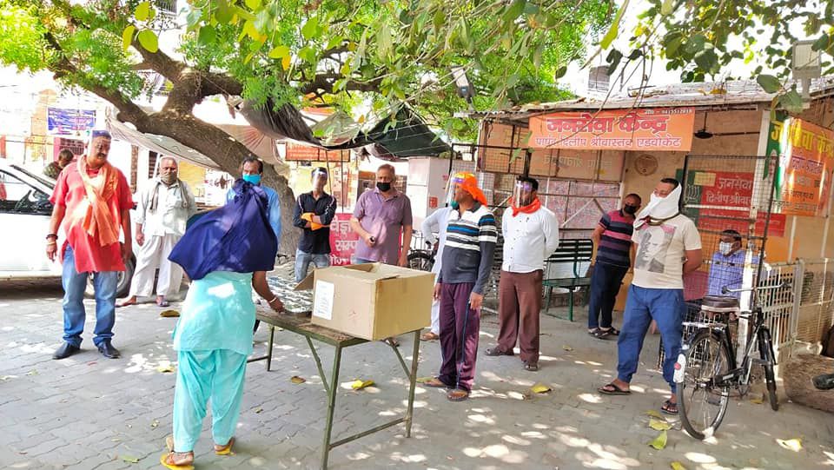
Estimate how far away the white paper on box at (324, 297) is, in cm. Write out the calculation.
Edge pixels: (325, 281), (321, 318)
Actual span ~ 22.2 cm
Span in the image = sqrt((325 - 321)**2 + (318 - 281)**2) = 37 px
Focal length ~ 600 px
Distance from the camera = focal length * actual span / span in the image = 600 * 22.2 / 37 = 360.0 cm
